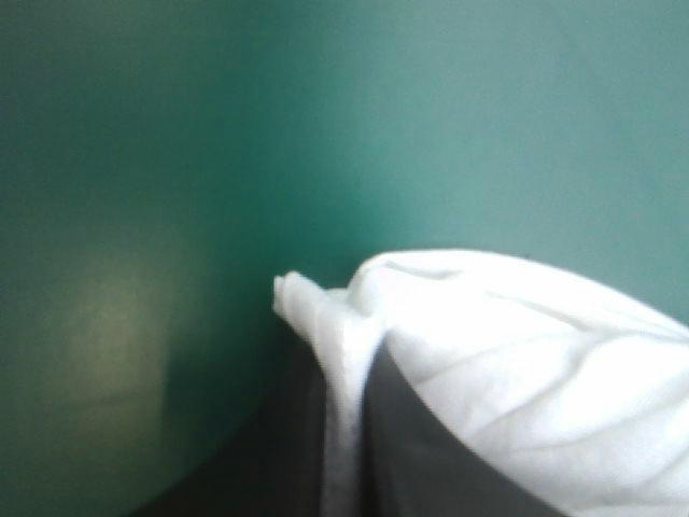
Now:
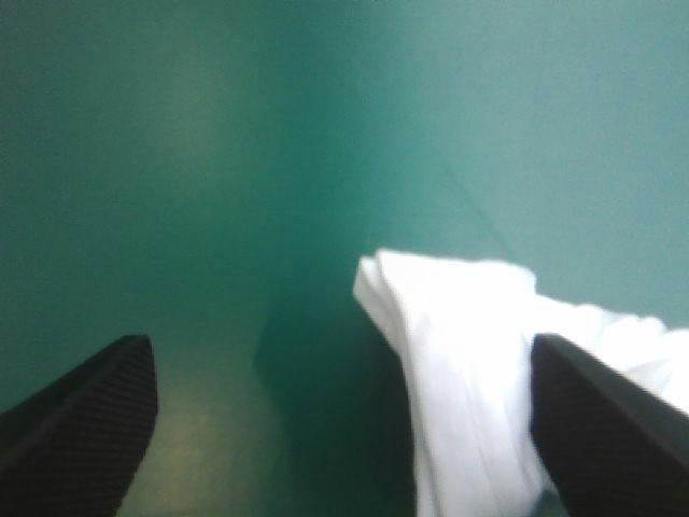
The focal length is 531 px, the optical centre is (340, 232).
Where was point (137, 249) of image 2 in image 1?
[124, 48]
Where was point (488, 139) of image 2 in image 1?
out of view
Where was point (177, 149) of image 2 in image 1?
out of view
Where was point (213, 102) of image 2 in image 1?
out of view
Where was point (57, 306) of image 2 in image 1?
[16, 121]
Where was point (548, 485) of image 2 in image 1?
moved
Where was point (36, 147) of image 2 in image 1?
out of view
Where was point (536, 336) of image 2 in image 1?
moved
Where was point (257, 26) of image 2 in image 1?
out of view
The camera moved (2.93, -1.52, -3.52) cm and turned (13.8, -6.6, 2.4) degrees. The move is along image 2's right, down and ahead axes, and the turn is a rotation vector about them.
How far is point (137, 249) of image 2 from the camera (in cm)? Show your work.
Match in image 1: (124, 48)
Lens distortion: small
With the camera's turn undone = (124, 48) rotated by (-13.8, 6.6, -2.4) degrees = (197, 194)
Parallax in x = 197 − 137 = 60 px
Pixels from centre = 197 − 340 = -143 px
Depth = (focal length × move right − pixels from centre × move ahead) ÷ parallax = (531 × 2.93 − (-143) × (-3.52)) ÷ 60 = (1555.83 − 503.36) ÷ 60 = 1052.47 ÷ 60 = 17.5 cm
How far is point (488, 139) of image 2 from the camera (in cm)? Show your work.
Match in image 1: out of view, so can't triangulate
Depth ≈ 16.3 cm
